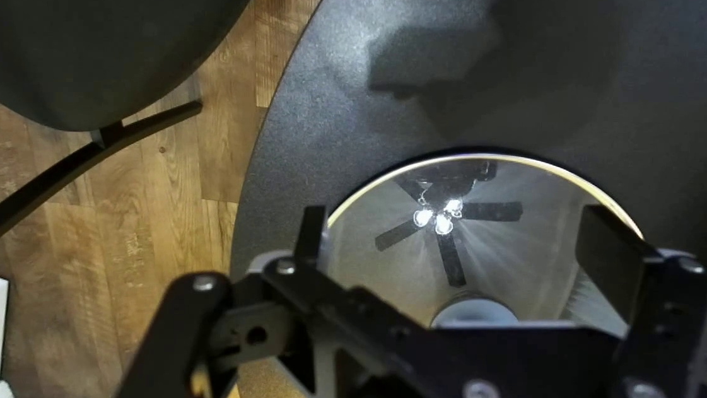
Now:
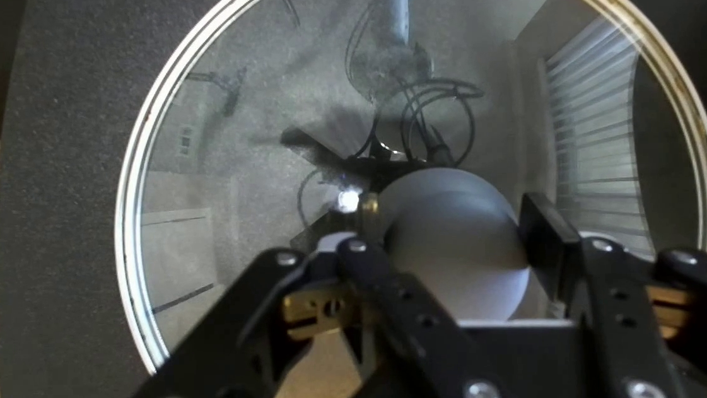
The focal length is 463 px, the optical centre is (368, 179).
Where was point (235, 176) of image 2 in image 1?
[362, 268]
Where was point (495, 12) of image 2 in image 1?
[534, 200]
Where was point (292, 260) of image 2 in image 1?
on the gripper
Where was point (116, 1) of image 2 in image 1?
[300, 167]
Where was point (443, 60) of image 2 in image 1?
[495, 222]
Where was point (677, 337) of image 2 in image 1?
on the gripper
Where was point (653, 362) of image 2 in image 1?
on the gripper
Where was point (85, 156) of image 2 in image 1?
[278, 245]
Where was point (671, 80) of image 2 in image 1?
hidden
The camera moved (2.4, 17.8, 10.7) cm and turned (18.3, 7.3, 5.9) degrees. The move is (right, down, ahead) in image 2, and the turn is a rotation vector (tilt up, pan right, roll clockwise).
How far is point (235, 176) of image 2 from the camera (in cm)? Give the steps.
Same point in image 1: (362, 268)
Lens distortion: small
With the camera's turn undone = (362, 268) rotated by (-18.3, -7.3, -5.9) degrees = (317, 443)
Disparity in y = 443 - 176 = 267 px
Pixels from centre = 443 - 179 = 264 px
Depth = (focal length * move down - pixels from centre * move ahead) / disparity = (463 * 17.8 - 264 * 10.7) / 267 = (8241.4 - 2824.8) / 267 = 5416.6 / 267 = 20.3 cm
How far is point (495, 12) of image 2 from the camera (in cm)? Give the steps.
Same point in image 1: (534, 200)
Lens distortion: small
With the camera's turn undone = (534, 200) rotated by (-18.3, -7.3, -5.9) degrees = (487, 337)
Disparity in y = 337 - 12 = 325 px
Pixels from centre = 337 - 179 = 158 px
Depth = (focal length * move down - pixels from centre * move ahead) / disparity = (463 * 17.8 - 158 * 10.7) / 325 = (8241.4 - 1690.6) / 325 = 6550.8 / 325 = 20.2 cm
